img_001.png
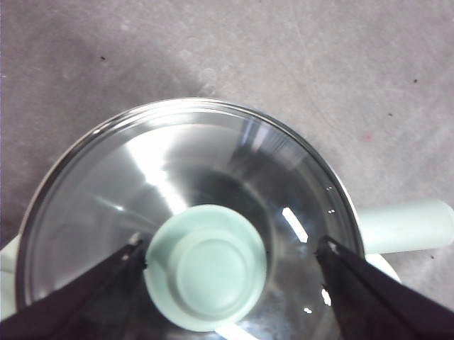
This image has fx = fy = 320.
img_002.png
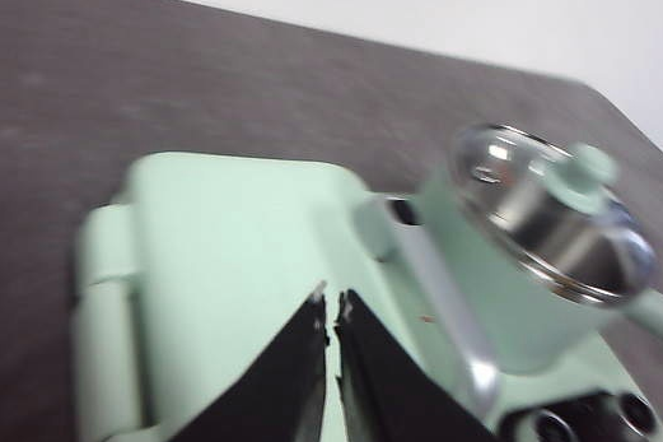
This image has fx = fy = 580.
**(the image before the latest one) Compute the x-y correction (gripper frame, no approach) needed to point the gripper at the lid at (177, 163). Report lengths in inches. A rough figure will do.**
left: 1 inch; up: 1 inch

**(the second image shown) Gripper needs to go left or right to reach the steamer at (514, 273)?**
right

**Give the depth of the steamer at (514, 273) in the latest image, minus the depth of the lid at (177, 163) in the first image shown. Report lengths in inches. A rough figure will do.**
7 inches

